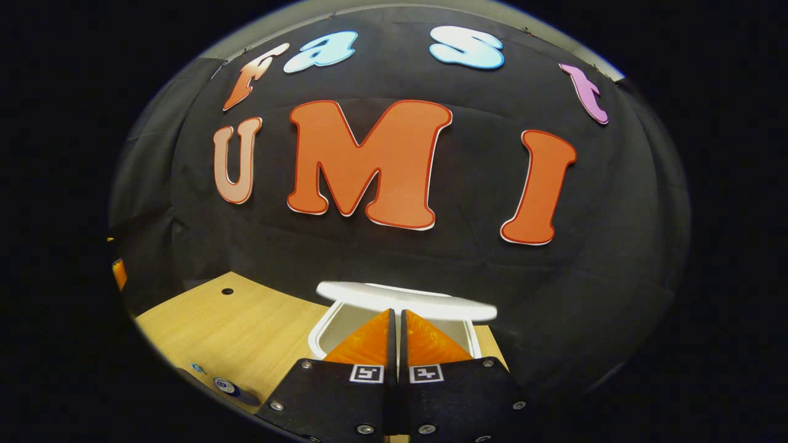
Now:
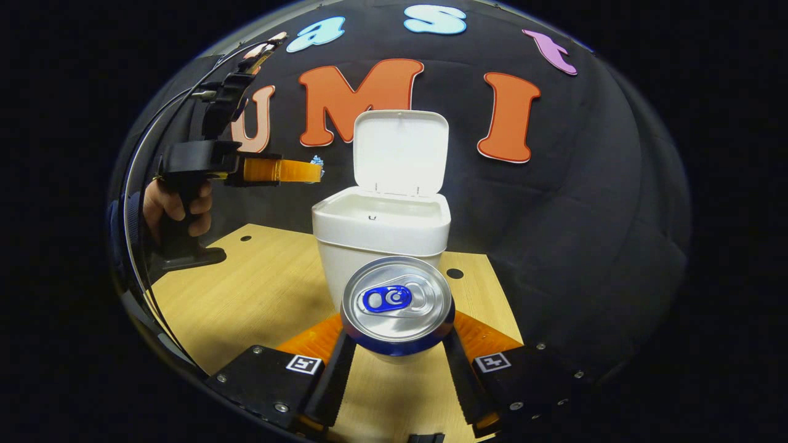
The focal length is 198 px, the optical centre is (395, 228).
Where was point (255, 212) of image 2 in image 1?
[237, 263]
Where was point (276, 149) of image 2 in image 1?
[260, 206]
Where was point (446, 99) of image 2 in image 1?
[472, 165]
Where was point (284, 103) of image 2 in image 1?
[271, 147]
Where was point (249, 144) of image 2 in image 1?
[231, 190]
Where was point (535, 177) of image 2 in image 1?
[552, 256]
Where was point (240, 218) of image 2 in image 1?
[222, 265]
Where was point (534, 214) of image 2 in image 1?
[543, 290]
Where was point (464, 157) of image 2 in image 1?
[483, 241]
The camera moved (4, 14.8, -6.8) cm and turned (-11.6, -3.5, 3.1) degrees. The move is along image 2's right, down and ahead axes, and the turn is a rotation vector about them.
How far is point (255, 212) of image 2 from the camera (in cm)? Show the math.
Same point in image 1: (237, 263)
Lens distortion: too large to triangulate
Estimated depth ≈ 72.7 cm
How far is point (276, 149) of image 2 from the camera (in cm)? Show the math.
Same point in image 1: (260, 206)
Lens distortion: too large to triangulate
Estimated depth ≈ 52.1 cm
